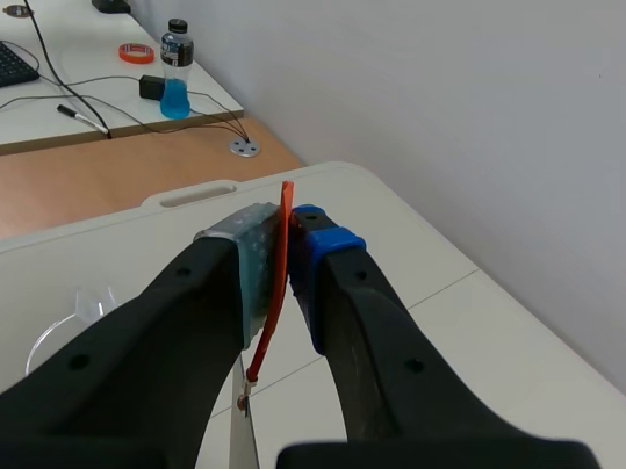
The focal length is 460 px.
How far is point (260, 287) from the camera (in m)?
0.115
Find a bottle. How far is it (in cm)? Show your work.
Position in the image: (177, 45)
Endpoints: (176, 117), (178, 19)
Apparent span = sqrt((178 - 176)^2 + (117 - 19)^2) = 98 px
True span ≈ 22.1 cm
Distance from the camera = focal length * true span / apparent span = 460 * 22.1 / 98 = 103.7 cm
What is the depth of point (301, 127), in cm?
103.1
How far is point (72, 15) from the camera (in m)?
1.338
